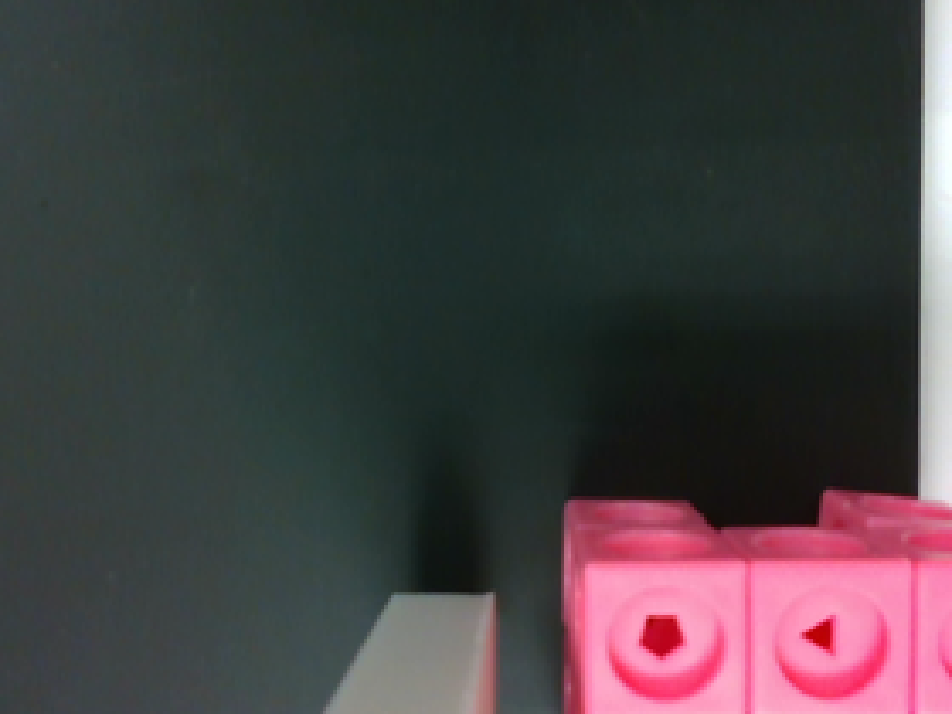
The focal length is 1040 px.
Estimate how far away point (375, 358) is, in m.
0.160
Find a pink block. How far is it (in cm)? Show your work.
Position in the image: (827, 603)
Edge pixels: (749, 623), (909, 623)
Size in pixels = 909 - 749 = 160 px
True size ~ 1.9 cm
Depth = focal length * true size / size in pixels = 1040 * 1.9 / 160 = 12.3 cm
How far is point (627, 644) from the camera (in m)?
0.125
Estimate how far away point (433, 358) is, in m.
0.161
